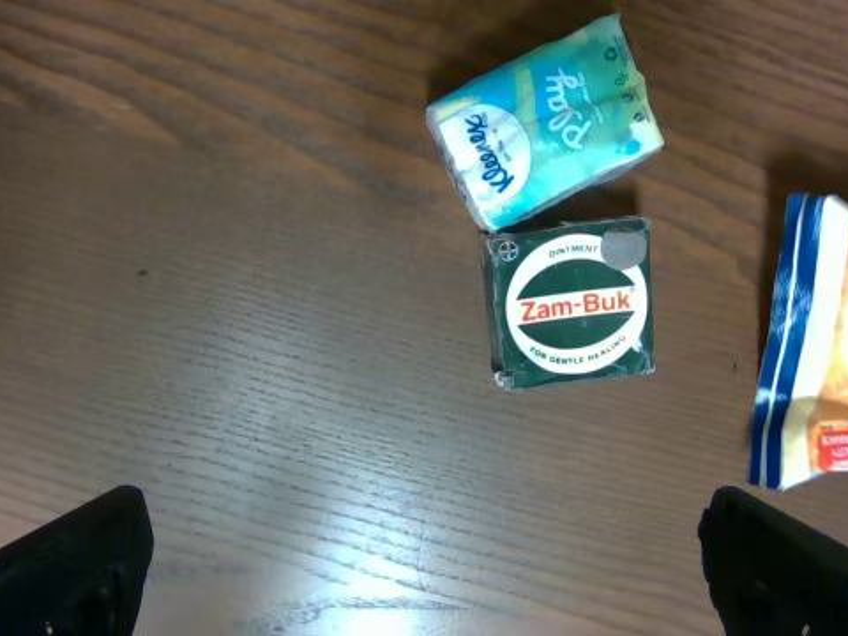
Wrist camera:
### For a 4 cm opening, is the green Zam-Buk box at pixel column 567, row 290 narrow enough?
No.

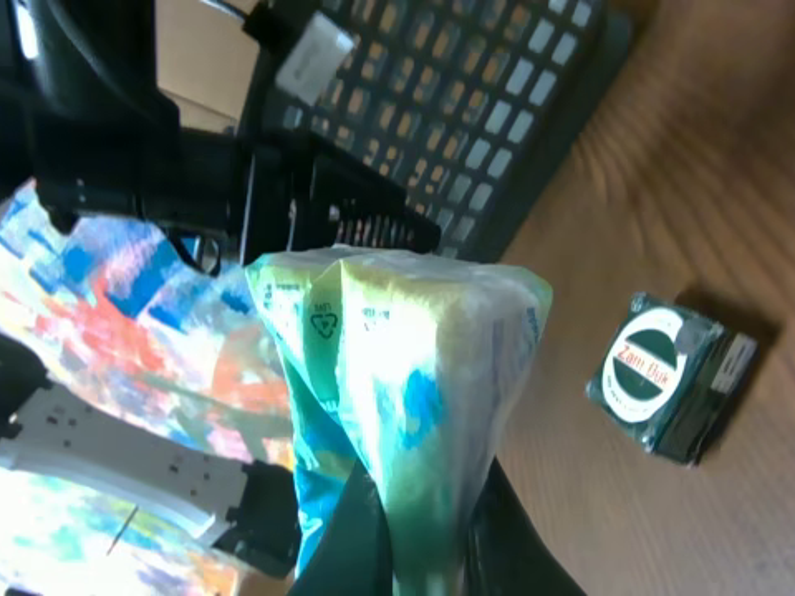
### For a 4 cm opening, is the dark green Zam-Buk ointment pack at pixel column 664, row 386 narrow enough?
No.

